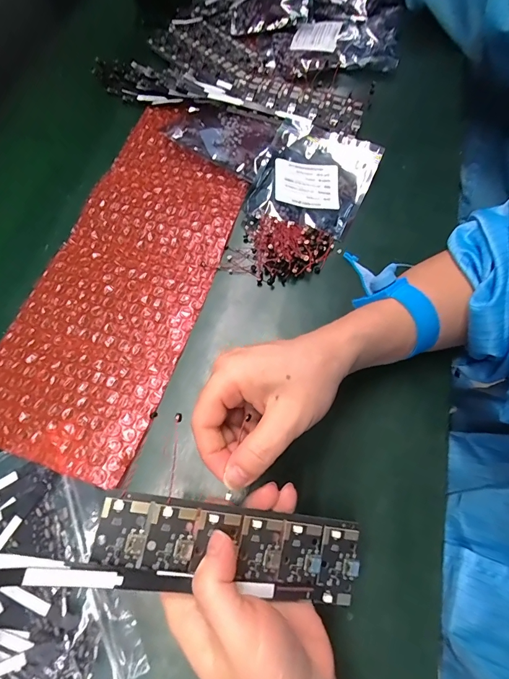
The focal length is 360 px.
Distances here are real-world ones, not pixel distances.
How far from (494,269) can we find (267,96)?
0.29 m

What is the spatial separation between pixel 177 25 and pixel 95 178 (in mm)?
255

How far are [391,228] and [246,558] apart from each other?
11.10 inches

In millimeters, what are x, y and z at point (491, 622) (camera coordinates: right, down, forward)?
(143, 171, 217)

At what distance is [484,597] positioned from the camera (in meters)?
0.23

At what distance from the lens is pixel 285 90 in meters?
0.37

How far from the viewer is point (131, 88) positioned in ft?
1.32

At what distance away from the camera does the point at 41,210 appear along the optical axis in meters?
0.34

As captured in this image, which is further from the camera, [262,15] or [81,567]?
[262,15]

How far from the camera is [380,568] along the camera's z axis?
22.6 centimetres

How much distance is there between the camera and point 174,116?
0.39 meters

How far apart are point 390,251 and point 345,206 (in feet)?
0.19

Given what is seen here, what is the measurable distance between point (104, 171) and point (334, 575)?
0.38m

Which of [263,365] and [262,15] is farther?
[262,15]

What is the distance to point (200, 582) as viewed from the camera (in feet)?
0.50

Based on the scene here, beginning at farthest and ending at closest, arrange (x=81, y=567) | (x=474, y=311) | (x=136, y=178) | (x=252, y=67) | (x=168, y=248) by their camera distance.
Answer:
(x=252, y=67), (x=136, y=178), (x=168, y=248), (x=474, y=311), (x=81, y=567)

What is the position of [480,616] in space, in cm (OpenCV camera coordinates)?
(14.1, 17.2, 22.3)

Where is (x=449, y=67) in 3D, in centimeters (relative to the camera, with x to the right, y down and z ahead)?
(23.6, -32.8, 43.3)

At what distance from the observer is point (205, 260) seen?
0.31 m

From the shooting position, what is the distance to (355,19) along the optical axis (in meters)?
0.42

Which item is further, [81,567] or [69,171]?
[69,171]

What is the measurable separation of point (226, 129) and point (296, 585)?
38.2 centimetres

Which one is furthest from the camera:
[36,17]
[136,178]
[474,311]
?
[36,17]
